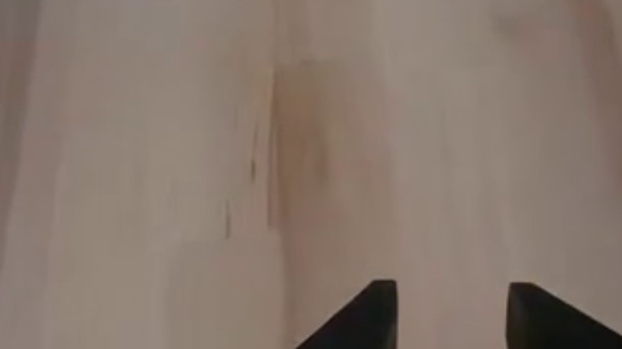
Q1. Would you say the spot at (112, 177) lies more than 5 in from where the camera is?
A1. Yes

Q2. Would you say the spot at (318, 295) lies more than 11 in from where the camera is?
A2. No

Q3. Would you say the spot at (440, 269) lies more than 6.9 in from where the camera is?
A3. Yes

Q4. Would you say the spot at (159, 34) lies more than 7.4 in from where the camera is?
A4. Yes

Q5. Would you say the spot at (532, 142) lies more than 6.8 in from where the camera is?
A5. Yes

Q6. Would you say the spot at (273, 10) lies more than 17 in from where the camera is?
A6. No

